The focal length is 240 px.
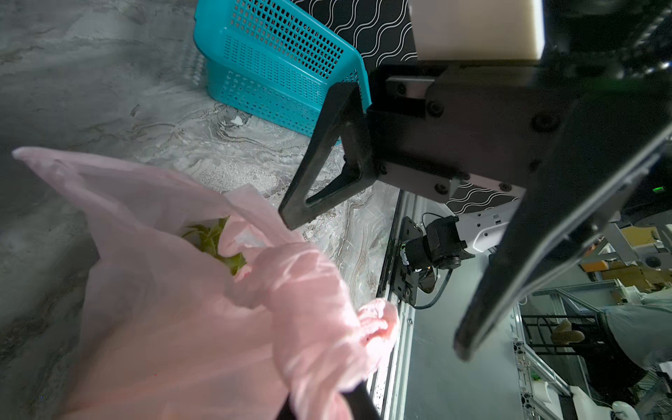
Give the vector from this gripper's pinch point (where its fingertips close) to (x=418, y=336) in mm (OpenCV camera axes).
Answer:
(180, 214, 386)

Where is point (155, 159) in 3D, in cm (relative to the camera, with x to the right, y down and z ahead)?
(-23.9, -5.0, 32.1)

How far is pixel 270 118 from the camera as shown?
0.451 meters

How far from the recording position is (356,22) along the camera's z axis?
56.1 centimetres

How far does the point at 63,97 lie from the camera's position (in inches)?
11.28

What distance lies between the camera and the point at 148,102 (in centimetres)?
34.5

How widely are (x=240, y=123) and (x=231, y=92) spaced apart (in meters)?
0.054

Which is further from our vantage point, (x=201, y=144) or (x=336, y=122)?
(x=201, y=144)

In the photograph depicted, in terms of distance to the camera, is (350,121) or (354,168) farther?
(354,168)

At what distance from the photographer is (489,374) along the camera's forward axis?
0.574m

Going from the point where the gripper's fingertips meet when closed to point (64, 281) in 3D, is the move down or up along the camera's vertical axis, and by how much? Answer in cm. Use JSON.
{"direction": "down", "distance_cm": 2.6}

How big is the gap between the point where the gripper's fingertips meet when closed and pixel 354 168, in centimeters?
8.9

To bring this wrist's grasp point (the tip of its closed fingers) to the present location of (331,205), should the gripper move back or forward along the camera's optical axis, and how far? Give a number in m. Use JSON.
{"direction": "forward", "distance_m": 0.055}

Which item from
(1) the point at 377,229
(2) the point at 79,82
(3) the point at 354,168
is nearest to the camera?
(3) the point at 354,168

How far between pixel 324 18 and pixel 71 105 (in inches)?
20.67

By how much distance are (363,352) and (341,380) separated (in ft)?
0.048

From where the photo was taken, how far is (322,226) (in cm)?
44.5

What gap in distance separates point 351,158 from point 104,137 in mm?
337

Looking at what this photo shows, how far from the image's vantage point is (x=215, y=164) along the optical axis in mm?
369

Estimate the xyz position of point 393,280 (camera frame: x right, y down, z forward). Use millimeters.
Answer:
(132, 161, 497)

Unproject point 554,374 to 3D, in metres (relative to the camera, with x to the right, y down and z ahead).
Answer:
(0.676, 0.496, 0.708)

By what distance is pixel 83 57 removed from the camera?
1.039 ft

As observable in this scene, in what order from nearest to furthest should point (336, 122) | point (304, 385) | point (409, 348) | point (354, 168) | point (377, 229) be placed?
point (304, 385) → point (336, 122) → point (354, 168) → point (409, 348) → point (377, 229)

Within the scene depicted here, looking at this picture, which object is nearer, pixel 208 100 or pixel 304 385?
pixel 304 385

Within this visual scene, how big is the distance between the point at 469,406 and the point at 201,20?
31.95 inches

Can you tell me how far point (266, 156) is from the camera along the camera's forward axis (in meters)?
0.434

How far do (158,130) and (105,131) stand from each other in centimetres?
5.6
